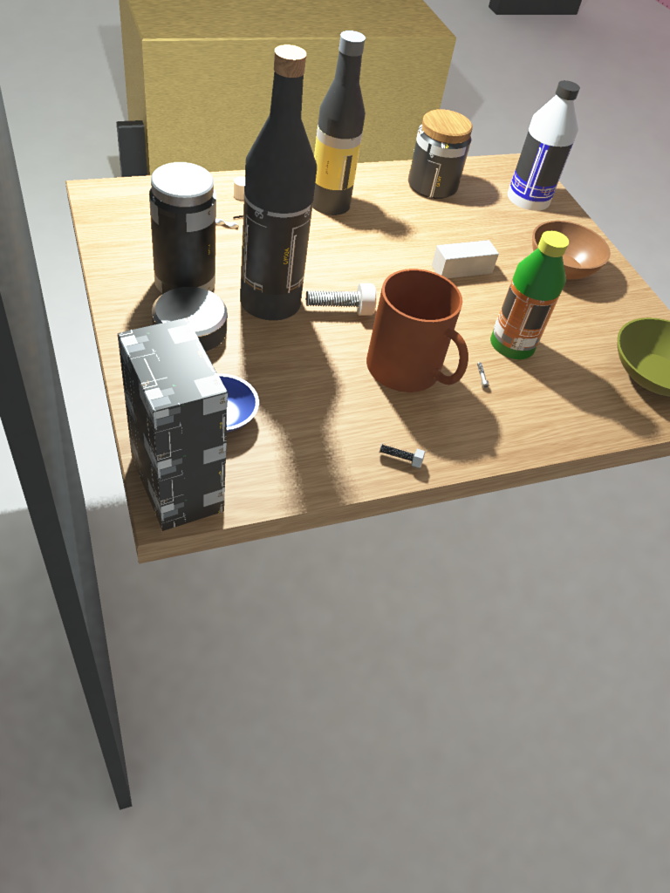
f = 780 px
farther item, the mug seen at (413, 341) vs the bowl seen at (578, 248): the bowl
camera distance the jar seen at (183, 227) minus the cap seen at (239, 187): -22.3 centimeters
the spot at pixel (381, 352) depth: 86.6 centimeters
